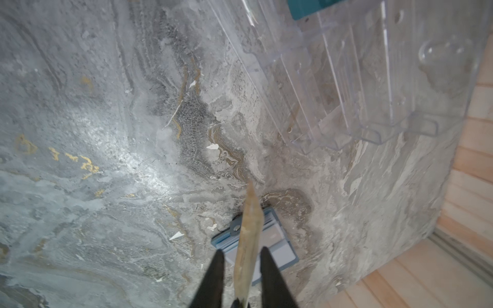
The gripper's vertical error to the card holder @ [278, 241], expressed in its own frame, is 15.4 cm down.
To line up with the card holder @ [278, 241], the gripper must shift right.
